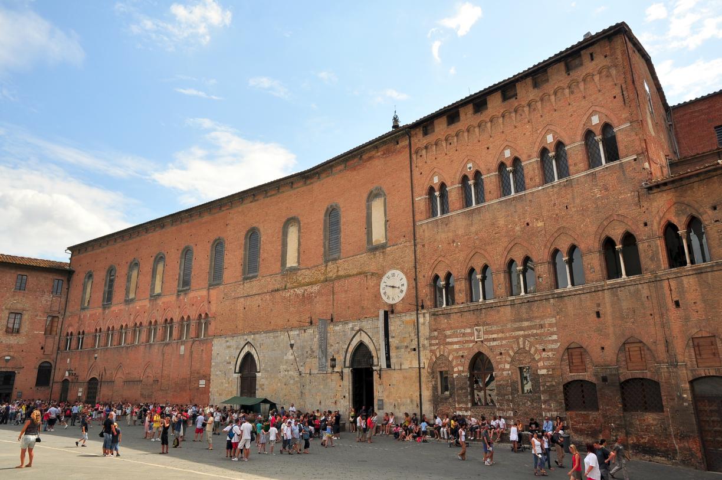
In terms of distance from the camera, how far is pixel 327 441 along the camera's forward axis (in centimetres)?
2091

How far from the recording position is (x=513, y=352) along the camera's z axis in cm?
1959

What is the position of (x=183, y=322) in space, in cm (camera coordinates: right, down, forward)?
(-1165, 543, 3403)

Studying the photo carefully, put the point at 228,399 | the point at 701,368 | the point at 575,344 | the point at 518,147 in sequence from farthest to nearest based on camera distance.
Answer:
the point at 228,399, the point at 518,147, the point at 575,344, the point at 701,368

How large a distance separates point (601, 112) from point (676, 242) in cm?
551

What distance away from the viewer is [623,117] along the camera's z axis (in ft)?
60.4

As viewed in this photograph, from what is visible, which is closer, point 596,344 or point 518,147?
point 596,344

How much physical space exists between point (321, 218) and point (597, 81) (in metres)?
15.3

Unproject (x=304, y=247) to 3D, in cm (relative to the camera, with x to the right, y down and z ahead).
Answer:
(-320, 40, 2912)

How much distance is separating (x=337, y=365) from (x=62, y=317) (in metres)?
29.7

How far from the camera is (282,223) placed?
3066 cm

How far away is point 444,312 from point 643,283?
26.2 feet

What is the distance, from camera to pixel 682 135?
23.5 m

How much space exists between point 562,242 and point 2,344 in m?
41.4

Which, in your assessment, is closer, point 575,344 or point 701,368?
point 701,368

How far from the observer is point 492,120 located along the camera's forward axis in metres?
22.4

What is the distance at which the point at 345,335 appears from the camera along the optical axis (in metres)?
25.8

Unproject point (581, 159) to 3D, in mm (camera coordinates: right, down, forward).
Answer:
(8232, -3011, 19297)

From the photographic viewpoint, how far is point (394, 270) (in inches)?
970

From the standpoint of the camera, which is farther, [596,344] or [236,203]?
[236,203]

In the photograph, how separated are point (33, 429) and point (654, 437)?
58.7ft

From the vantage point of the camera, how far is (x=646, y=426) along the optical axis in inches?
632

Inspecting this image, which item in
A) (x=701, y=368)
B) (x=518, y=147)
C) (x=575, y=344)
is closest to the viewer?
(x=701, y=368)
